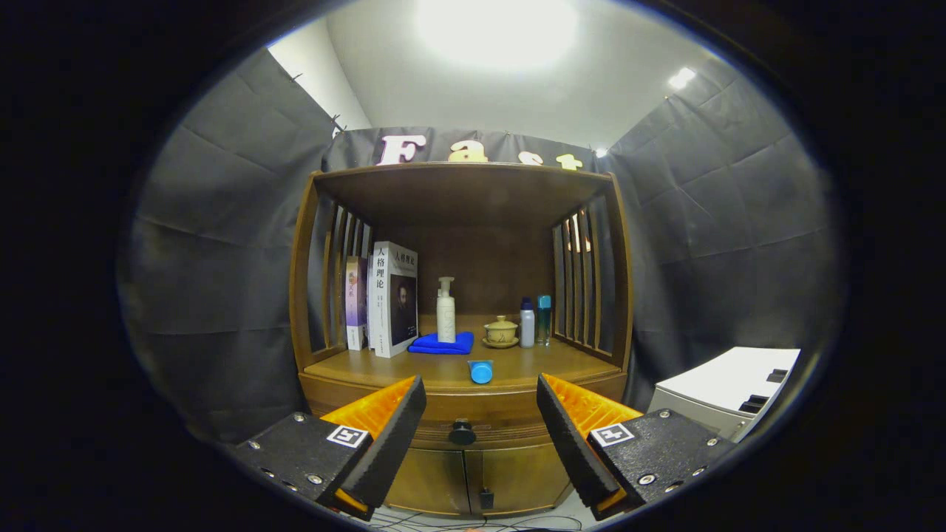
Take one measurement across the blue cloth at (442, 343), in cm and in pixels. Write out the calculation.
Real span ≈ 15.8 cm
Edge pixels: (413, 343), (473, 343)
Apparent span = 473 − 413 = 60 px
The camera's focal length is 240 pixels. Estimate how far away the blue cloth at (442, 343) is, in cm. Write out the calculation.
Distance from the camera = focal length × real span / apparent span = 240 × 15.8 / 60 = 63.2 cm
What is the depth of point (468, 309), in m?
0.777
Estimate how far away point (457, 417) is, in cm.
34.2
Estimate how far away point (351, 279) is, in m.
0.554
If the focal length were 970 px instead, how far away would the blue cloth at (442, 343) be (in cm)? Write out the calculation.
Distance from the camera = focal length × real span / apparent span = 970 × 15.8 / 60 = 255.4 cm
